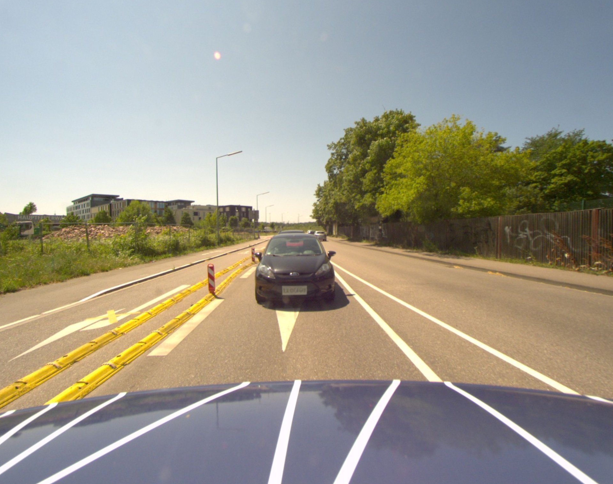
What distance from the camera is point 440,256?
16.9m

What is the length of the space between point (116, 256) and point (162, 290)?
7756mm

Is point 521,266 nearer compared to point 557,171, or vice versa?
point 521,266

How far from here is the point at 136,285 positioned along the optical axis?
903cm

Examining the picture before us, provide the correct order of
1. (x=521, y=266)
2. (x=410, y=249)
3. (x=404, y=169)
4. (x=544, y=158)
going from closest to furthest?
(x=521, y=266), (x=404, y=169), (x=410, y=249), (x=544, y=158)

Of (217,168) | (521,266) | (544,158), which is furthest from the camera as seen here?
(544,158)

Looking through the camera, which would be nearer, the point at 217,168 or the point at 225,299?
the point at 225,299

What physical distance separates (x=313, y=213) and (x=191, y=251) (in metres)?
51.0

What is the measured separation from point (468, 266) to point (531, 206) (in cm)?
4304

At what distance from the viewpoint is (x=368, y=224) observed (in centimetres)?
3194

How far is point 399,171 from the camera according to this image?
63.8 ft

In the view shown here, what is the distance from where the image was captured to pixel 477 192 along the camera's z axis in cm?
1764

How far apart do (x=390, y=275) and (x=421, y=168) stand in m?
8.80

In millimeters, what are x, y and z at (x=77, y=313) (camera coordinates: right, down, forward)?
(-4881, 1524, 6119)

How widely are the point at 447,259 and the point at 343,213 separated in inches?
813

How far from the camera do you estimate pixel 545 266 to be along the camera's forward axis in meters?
11.5

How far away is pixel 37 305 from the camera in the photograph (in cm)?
666

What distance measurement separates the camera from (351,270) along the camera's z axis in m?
12.0

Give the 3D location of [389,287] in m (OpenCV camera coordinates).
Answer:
(2.37, 1.28, 8.51)

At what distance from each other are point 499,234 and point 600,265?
15.3 ft

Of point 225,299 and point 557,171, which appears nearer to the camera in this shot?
point 225,299

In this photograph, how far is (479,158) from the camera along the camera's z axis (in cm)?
1798

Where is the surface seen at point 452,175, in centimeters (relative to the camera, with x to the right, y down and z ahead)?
(814, -371, 1646)
